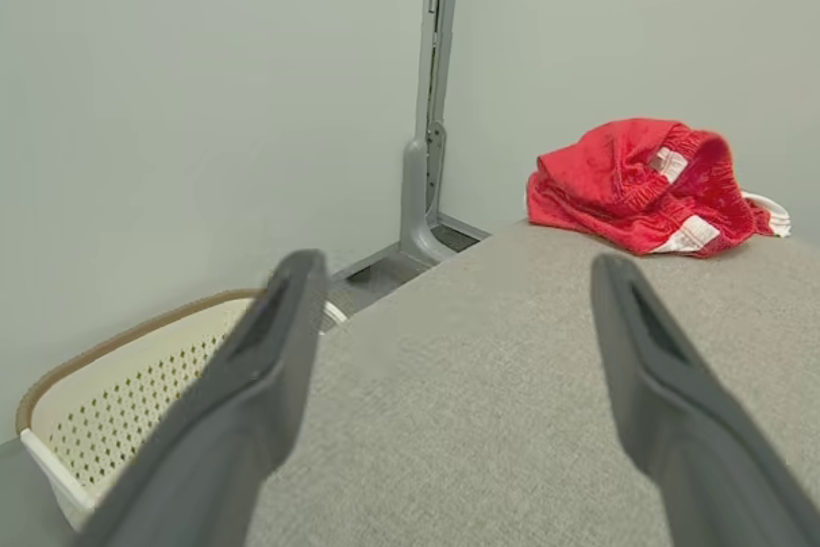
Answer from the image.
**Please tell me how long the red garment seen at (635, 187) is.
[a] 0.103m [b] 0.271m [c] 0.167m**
c

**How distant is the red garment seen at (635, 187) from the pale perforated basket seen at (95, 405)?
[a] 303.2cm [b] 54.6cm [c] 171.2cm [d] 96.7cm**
b

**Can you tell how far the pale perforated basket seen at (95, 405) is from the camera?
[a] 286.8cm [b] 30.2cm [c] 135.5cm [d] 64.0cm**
d

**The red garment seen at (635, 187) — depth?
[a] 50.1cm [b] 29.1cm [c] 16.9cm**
a

